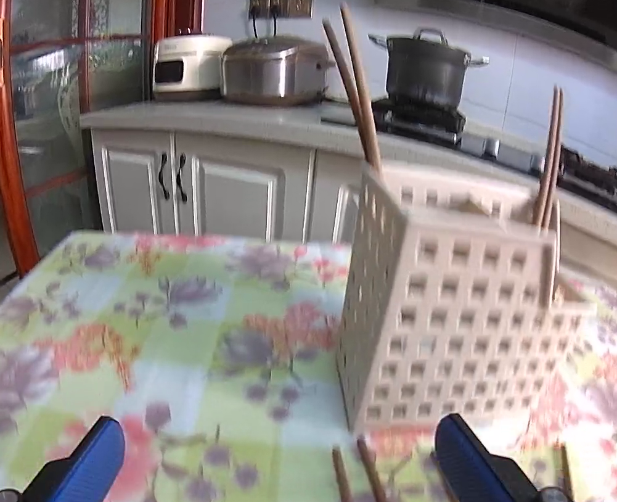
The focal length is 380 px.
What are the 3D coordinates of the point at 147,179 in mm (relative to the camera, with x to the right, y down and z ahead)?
(-443, -212, 986)

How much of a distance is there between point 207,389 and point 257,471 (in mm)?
73

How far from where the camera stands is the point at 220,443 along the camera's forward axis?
0.203 metres

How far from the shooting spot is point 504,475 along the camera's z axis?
7.1 cm

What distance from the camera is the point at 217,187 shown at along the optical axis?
89.2cm

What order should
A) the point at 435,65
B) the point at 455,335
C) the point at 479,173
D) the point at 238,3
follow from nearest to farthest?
the point at 455,335 < the point at 479,173 < the point at 435,65 < the point at 238,3

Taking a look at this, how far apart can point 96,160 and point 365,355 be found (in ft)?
3.792

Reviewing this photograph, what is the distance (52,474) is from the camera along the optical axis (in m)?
0.064

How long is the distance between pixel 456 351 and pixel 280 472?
120mm

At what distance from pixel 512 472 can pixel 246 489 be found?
6.13 inches

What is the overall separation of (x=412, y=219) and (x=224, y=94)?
1.003m

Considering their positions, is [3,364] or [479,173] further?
[479,173]

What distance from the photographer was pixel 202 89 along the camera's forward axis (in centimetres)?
107.4

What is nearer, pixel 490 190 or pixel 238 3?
pixel 490 190

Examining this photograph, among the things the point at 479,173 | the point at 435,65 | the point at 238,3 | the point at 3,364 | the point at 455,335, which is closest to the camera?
the point at 455,335

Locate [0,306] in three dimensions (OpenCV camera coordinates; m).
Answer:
(-0.310, 0.042, 0.289)

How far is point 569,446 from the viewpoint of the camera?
214 mm

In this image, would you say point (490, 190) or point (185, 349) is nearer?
point (490, 190)

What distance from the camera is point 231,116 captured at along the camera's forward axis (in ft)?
2.653

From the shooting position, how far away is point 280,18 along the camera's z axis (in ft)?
3.957

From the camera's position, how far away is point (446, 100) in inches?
31.67

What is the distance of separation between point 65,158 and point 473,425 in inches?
55.99

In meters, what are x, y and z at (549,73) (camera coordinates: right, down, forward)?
(0.733, -0.572, 0.899)
